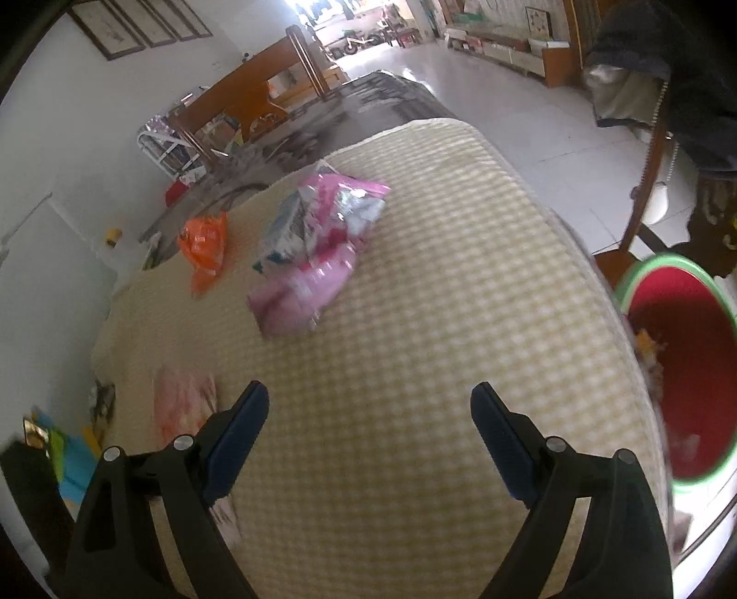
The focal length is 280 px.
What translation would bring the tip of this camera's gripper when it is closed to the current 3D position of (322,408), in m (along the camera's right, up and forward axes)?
(-0.033, -0.030, 0.056)

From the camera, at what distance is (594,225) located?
862 mm

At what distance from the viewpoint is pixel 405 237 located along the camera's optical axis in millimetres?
221

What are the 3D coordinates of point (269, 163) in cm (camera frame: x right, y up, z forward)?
(-17.3, 25.4, 42.2)

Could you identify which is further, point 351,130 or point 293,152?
point 293,152

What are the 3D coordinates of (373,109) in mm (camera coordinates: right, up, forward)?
(7, 319, 369)

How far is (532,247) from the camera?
171 millimetres

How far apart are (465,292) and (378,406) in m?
0.092

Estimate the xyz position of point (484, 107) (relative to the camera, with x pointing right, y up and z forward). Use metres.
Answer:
(0.809, 1.422, 1.483)

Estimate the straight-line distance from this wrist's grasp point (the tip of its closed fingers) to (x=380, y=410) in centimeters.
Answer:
4.8

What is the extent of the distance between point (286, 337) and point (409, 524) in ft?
0.548

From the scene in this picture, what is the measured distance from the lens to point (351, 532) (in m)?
0.138

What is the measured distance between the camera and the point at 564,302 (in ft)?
0.482

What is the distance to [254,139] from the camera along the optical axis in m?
0.551

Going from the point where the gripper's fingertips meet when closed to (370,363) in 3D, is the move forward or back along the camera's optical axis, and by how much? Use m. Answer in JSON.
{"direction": "forward", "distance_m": 0.057}

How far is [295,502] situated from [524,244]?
0.793ft

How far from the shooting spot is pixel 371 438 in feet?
0.536

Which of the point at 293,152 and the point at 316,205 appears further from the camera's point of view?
the point at 293,152

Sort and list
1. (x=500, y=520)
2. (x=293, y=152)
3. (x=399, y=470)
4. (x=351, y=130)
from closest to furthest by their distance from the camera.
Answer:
1. (x=500, y=520)
2. (x=399, y=470)
3. (x=351, y=130)
4. (x=293, y=152)

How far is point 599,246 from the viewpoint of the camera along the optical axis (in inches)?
32.41

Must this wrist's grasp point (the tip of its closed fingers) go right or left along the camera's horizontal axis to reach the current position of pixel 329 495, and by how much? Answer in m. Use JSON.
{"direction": "left", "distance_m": 0.027}

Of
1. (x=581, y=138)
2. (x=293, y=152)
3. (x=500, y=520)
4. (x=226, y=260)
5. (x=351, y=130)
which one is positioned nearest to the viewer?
(x=500, y=520)

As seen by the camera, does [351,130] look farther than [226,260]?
Yes

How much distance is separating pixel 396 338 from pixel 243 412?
117 millimetres

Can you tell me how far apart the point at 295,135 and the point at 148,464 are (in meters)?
0.537

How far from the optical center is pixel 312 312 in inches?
8.28

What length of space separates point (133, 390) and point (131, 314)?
163mm
